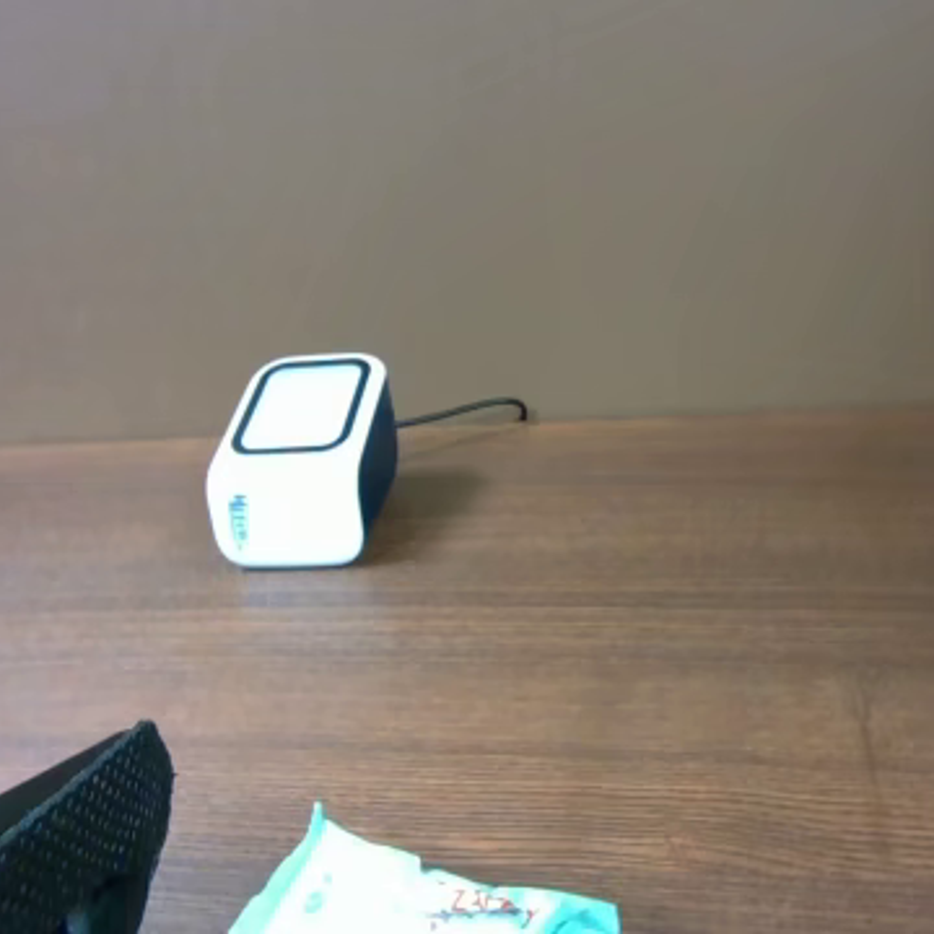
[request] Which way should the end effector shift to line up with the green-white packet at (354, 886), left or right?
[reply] Left.
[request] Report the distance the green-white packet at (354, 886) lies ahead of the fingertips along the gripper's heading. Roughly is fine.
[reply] 11 cm.
